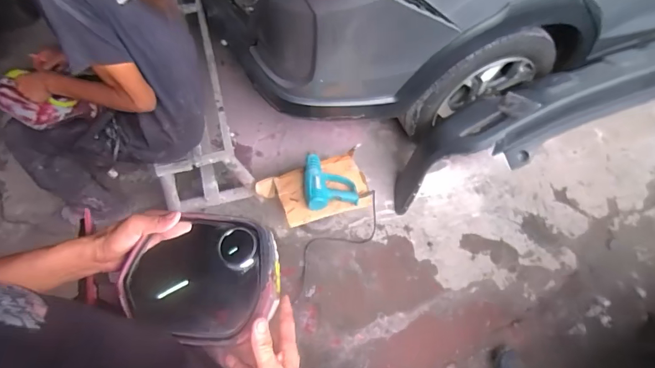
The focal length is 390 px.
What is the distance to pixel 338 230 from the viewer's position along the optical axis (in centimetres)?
157.7

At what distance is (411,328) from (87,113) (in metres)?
1.275

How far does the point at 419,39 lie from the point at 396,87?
17.9 centimetres

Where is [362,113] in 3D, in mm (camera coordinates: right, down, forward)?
(121, -247, 1363)

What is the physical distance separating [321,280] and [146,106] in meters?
0.876

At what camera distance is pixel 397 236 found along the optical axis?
5.145ft

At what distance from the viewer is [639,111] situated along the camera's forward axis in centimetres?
208.9

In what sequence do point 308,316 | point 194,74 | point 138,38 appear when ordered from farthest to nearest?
point 308,316 > point 194,74 > point 138,38

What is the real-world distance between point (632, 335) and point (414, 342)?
2.590ft

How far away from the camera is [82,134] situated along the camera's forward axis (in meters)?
1.170

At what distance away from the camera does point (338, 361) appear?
1331 mm

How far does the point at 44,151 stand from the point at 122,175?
468mm

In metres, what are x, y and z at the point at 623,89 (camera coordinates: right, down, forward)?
(0.982, -0.313, 1.300)

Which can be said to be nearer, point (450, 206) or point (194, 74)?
point (194, 74)

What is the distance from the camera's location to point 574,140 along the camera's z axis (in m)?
1.835

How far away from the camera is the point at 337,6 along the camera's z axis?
0.985 meters

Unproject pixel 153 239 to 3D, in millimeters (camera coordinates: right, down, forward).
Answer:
(-245, 78, 550)

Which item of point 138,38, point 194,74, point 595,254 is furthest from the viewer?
point 595,254

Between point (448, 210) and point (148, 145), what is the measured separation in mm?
1169

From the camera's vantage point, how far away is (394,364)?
1341mm

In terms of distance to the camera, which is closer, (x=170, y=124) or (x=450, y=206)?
(x=170, y=124)

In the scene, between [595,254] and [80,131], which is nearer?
[80,131]

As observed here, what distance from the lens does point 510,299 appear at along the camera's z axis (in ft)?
4.794
